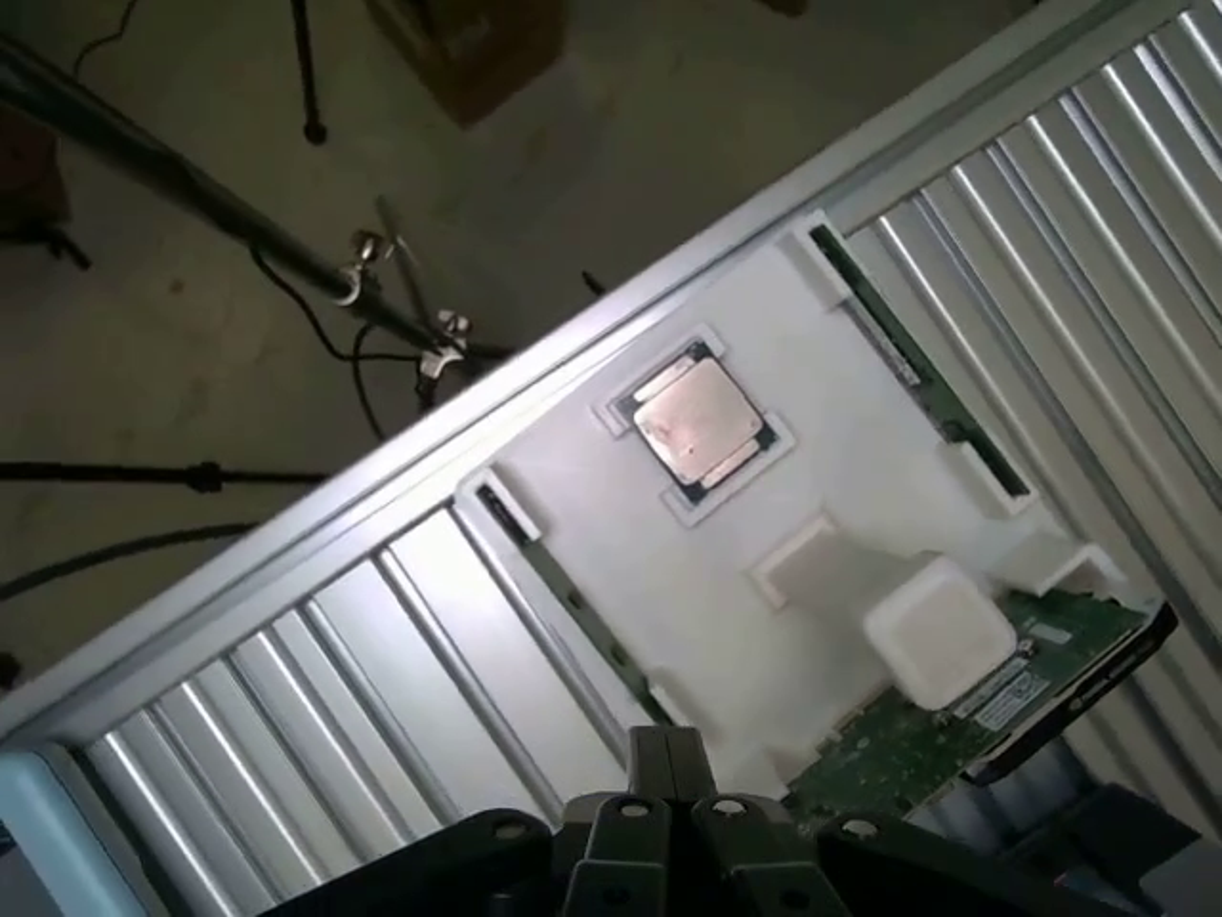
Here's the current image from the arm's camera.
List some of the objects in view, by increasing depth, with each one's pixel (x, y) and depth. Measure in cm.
- white plastic block: [938, 635], 17.5 cm
- green circuit board: [892, 755], 26.8 cm
- white plastic block: [1041, 562], 29.5 cm
- white plastic block: [491, 480], 29.5 cm
- green circuit board: [877, 321], 30.1 cm
- white plastic block: [755, 774], 30.4 cm
- white plastic block: [965, 465], 30.4 cm
- white plastic block: [829, 291], 30.5 cm
- silver CPU processor: [695, 419], 30.6 cm
- white plastic block: [667, 688], 31.7 cm
- black tripod: [209, 476], 85.7 cm
- brown cardboard box: [472, 56], 103.1 cm

